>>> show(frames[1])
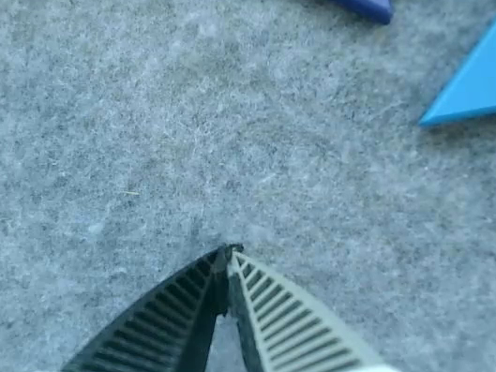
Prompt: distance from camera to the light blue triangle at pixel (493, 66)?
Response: 0.117 m

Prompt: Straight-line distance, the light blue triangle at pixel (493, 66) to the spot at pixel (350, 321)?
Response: 0.082 m

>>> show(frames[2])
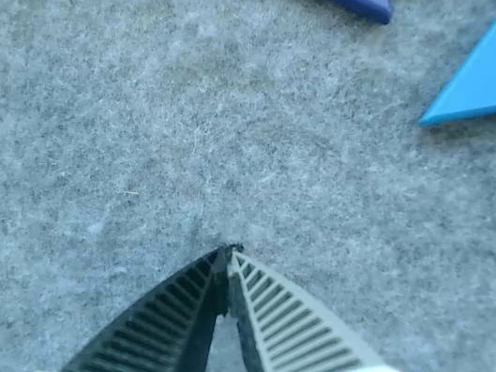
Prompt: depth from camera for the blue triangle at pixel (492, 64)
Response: 0.120 m

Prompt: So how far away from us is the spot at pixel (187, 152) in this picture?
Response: 0.146 m

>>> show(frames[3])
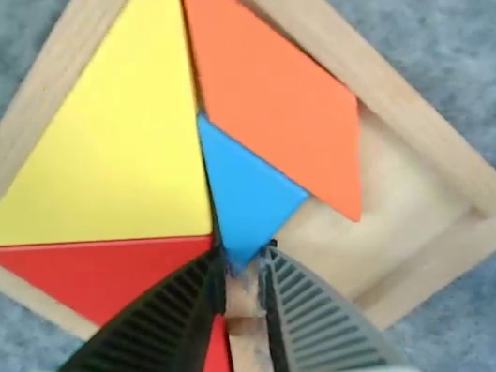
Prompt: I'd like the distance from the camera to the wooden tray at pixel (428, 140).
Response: 0.110 m

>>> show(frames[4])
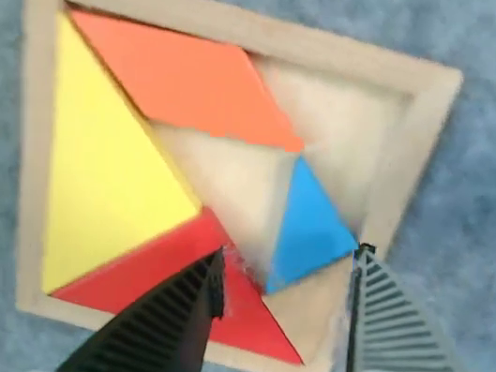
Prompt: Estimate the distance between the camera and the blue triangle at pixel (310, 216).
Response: 0.142 m

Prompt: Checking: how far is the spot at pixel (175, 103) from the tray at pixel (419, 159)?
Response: 0.078 m

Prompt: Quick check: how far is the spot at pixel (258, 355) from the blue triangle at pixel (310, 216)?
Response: 0.061 m

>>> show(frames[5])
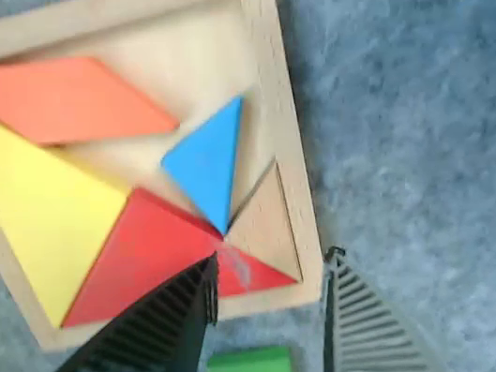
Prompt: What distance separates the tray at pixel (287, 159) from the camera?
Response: 0.154 m

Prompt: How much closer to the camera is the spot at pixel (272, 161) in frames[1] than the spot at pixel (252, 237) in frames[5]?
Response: 0.024 m

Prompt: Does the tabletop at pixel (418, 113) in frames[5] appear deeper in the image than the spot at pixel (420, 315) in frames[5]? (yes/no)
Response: no

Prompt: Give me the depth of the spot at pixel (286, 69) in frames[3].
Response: 0.101 m

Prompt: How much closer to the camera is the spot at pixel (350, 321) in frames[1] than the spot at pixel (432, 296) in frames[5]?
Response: 0.050 m

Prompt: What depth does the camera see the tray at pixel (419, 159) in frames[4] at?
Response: 0.135 m

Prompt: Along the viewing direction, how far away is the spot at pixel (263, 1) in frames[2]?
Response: 0.144 m

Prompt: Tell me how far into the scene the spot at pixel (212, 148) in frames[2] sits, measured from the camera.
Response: 0.144 m

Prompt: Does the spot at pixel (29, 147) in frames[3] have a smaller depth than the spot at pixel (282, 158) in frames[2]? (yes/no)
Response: yes

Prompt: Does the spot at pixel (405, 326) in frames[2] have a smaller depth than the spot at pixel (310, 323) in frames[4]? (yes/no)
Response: yes

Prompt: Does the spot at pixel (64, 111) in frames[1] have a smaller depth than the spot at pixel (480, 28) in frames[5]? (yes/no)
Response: no

